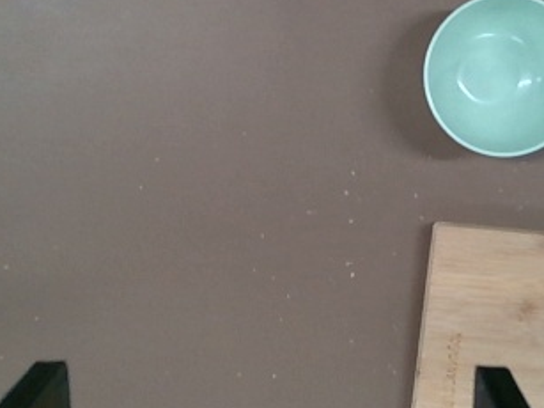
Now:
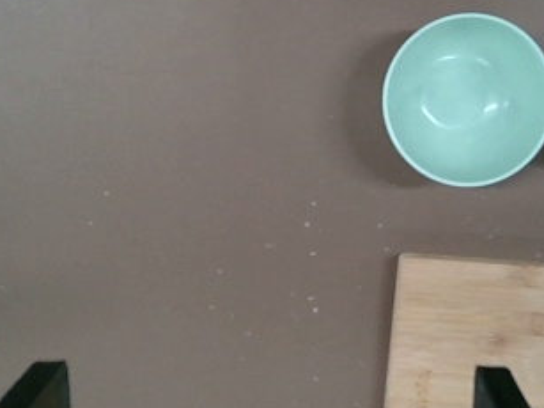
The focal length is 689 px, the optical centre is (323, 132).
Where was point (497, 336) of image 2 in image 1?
[525, 302]
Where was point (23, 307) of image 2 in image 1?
[76, 266]
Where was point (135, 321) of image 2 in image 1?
[181, 282]
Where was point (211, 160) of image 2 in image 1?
[257, 130]
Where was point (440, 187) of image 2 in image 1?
[475, 157]
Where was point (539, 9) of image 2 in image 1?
out of view
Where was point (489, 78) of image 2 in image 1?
[524, 56]
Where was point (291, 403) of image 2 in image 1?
[327, 363]
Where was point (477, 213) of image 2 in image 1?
[508, 185]
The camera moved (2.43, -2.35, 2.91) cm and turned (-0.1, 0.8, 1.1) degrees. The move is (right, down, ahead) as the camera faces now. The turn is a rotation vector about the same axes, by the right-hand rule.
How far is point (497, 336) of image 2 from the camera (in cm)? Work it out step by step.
Same point in image 1: (525, 302)
Lens distortion: small
Corrected for the turn = (525, 302) rotated by (0.1, -0.8, -1.1) degrees = (518, 296)
Shift in y = 296 - 336 = -40 px
Pixels from centre = 296 - 132 = 164 px
Depth = (focal length × move down - pixels from centre × move ahead) / shift = (689 × (-2.35) - 164 × 2.91) / (-40) = (-1619.15 - 477.24) / (-40) = -2096.39 / (-40) = 52.4 cm
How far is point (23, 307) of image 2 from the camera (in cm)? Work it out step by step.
Same point in image 1: (76, 266)
Lens distortion: small
Corrected for the turn = (76, 266) rotated by (0.1, -0.8, -1.1) degrees = (68, 270)
Shift in x = 68 - 23 = 45 px
Pixels from centre = 68 - 323 = -255 px
Depth = (focal length × move right - pixels from centre × move ahead) / shift = (689 × 2.43 - (-255) × 2.91) / 45 = (1674.27 - (-742.05)) / 45 = 2416.32 / 45 = 53.7 cm
